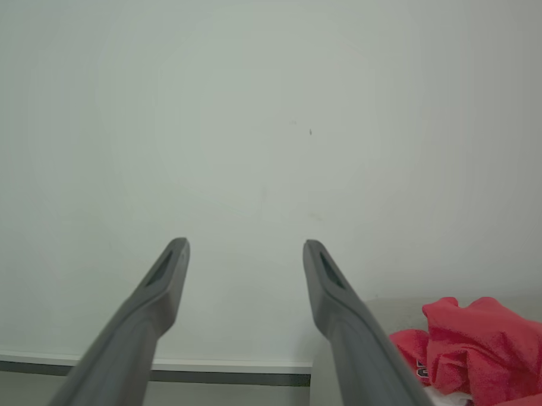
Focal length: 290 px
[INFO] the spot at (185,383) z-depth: 0.69 meters
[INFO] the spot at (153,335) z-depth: 0.07 meters
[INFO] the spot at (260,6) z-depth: 0.48 meters
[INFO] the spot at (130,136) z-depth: 0.53 meters
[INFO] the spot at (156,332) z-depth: 0.07 meters
